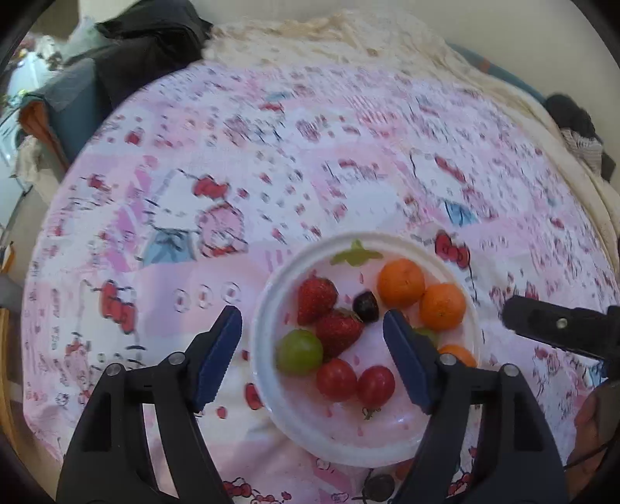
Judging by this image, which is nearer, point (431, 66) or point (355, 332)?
point (355, 332)

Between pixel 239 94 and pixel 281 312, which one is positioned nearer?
pixel 281 312

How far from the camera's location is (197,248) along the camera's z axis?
0.610ft

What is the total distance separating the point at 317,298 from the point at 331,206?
103 mm

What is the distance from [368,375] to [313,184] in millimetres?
197

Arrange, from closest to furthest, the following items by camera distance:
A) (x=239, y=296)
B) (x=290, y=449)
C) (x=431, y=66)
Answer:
(x=290, y=449) < (x=239, y=296) < (x=431, y=66)

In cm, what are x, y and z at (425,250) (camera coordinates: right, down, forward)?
(10.9, 0.2, 21.0)

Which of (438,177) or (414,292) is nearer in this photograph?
(414,292)

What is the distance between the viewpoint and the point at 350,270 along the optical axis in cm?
21.3

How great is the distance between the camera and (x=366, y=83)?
0.469 metres

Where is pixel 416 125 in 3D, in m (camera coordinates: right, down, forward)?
(0.189, -0.221, 0.358)

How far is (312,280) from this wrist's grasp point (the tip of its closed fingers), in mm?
51

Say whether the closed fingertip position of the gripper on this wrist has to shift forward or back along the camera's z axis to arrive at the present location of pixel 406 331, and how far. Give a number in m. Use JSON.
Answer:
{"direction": "back", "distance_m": 0.038}

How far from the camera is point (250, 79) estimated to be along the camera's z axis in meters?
0.464

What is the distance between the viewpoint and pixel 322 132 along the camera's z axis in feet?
1.064

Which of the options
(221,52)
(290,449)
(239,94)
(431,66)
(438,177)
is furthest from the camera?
(431,66)

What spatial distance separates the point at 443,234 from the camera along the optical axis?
224 mm

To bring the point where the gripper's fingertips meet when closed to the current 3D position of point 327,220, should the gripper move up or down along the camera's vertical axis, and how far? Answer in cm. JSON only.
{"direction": "up", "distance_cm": 6.1}

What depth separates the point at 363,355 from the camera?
0.588 ft

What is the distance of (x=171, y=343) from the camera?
0.505ft

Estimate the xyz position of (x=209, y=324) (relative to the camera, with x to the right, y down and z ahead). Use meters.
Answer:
(-0.079, 0.059, 0.166)

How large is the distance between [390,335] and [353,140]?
29.4 cm

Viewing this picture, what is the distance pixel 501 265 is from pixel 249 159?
33.1 cm

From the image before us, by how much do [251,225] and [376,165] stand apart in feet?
0.597

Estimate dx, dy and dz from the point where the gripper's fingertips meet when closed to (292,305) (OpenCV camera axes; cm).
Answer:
(-1.5, 1.0, 5.5)

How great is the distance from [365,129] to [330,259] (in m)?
0.248

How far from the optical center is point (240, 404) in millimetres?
142
